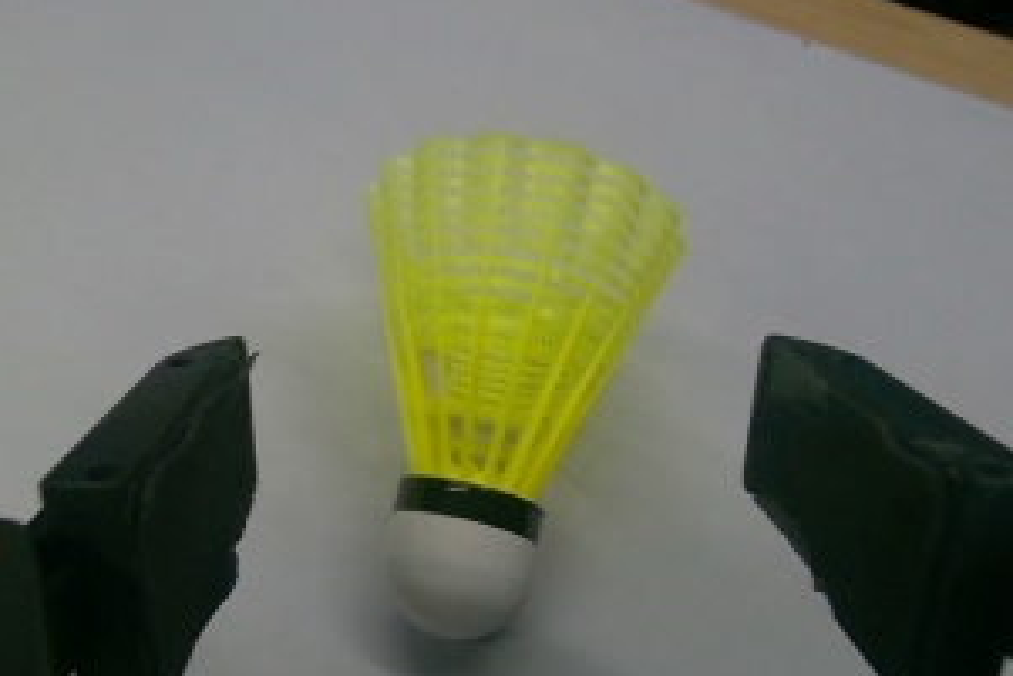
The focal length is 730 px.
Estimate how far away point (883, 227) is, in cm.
21.1
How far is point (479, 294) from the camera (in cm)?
12.5
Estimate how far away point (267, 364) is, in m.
0.167
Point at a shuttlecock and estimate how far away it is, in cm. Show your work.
Position in the image: (506, 388)
Edge pixels: (391, 517), (559, 146)
Size in the image = sqrt((559 - 391)**2 + (517 - 146)**2) = 407 px
Actual size ~ 7.0 cm
Depth = focal length * actual size / size in the image = 730 * 7.0 / 407 = 12.6 cm
